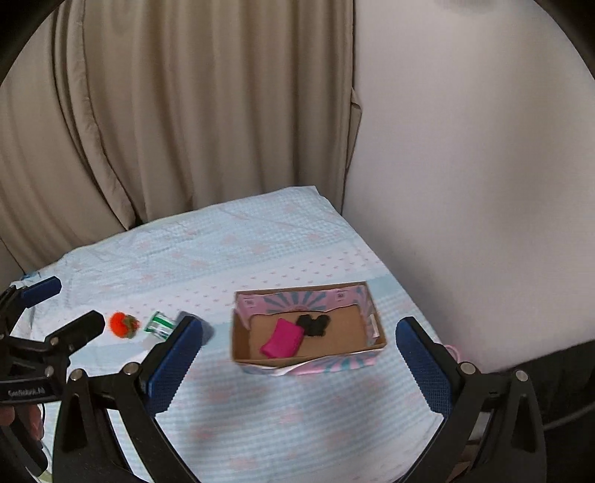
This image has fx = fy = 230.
Please identify which of point (330, 197) and point (155, 306) is nearest the camera.
Point (155, 306)
Calculate the distance from point (229, 173) to point (355, 165).
Around 588 mm
what depth is point (416, 262) at
Around 778 mm
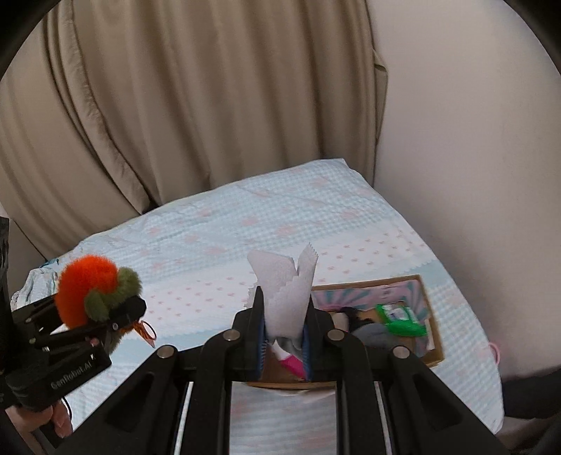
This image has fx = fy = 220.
Please identify which of point (423, 350) and point (164, 73) is nearest the camera.
Point (423, 350)
Calculate the distance from point (423, 350) to point (457, 207).
Around 472 mm
what depth is point (453, 156) at
Around 458 mm
